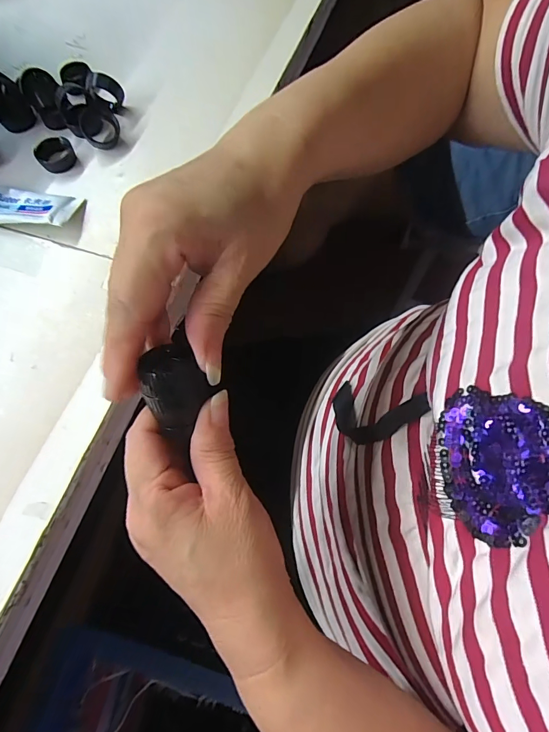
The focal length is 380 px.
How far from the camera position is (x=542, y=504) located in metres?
0.159

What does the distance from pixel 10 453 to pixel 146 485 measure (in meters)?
0.113

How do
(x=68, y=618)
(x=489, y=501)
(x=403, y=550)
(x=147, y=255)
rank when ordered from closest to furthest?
1. (x=147, y=255)
2. (x=489, y=501)
3. (x=403, y=550)
4. (x=68, y=618)

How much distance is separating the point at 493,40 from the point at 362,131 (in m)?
0.102

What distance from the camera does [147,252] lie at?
0.147 meters

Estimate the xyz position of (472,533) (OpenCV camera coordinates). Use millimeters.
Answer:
(90, 76, 173)

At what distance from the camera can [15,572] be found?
0.199 metres

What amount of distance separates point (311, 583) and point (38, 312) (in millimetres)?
294

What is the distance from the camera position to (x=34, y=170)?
30.2 centimetres

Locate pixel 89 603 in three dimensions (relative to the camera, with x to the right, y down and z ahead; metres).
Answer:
(-0.264, 0.339, 0.541)

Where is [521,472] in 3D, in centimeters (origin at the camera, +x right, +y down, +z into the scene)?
(11.1, 4.8, 17.1)

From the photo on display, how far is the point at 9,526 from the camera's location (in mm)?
209

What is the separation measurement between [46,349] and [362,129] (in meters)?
0.237

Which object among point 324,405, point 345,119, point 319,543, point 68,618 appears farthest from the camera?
point 68,618

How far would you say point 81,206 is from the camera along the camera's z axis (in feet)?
0.955

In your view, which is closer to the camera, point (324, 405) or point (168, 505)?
point (168, 505)

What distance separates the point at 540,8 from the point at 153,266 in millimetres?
248

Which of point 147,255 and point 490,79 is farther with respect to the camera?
point 490,79

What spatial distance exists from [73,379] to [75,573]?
45.3 cm

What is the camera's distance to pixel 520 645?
0.141 metres

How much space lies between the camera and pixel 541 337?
6.85 inches

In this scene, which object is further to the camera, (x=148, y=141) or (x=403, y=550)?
(x=148, y=141)

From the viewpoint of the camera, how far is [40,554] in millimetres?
207
